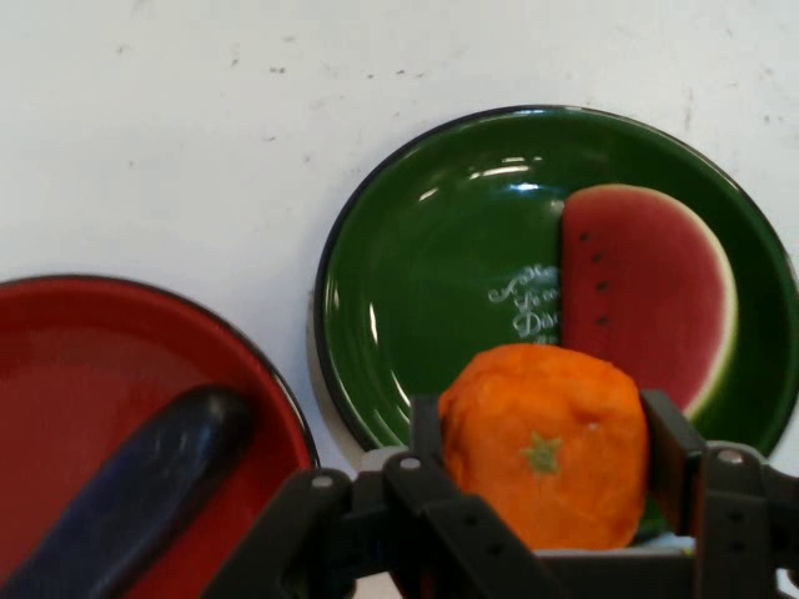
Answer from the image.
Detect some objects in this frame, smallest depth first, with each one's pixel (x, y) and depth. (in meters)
1. dark purple eggplant: [155, 483], 0.305 m
2. red watermelon slice: [648, 291], 0.343 m
3. red plate: [85, 361], 0.364 m
4. green plate: [447, 253], 0.393 m

